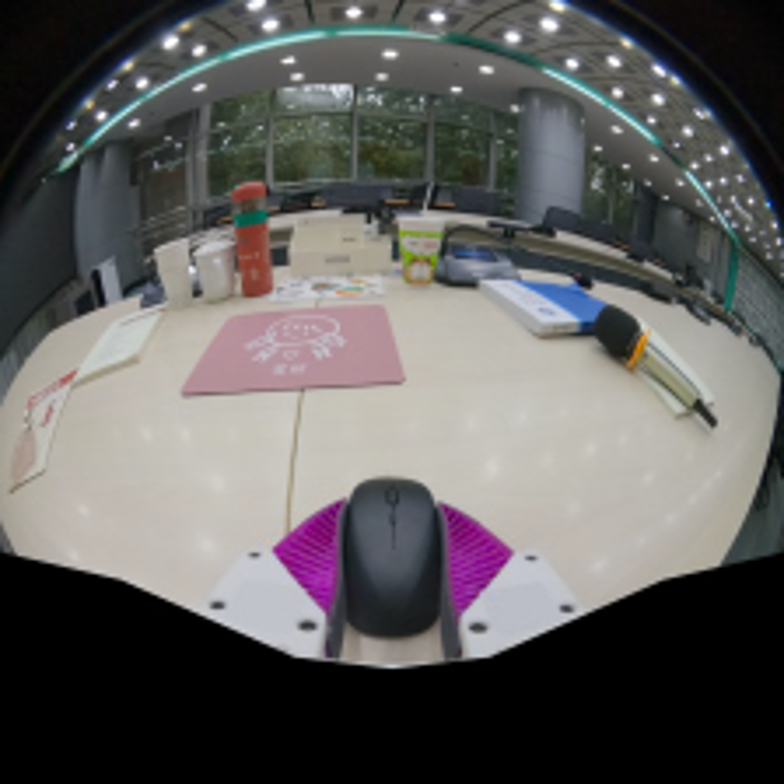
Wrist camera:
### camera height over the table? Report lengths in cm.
about 19.1 centimeters

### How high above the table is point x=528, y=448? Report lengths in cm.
about 0.0 centimeters

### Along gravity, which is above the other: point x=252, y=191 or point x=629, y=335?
point x=252, y=191

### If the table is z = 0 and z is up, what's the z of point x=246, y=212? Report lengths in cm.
about 16.7 centimeters

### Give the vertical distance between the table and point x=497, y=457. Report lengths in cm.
about 0.0 centimeters

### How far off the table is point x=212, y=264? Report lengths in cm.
about 8.1 centimeters

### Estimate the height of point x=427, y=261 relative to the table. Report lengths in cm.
about 5.6 centimeters

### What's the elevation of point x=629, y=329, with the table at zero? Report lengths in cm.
about 5.9 centimeters

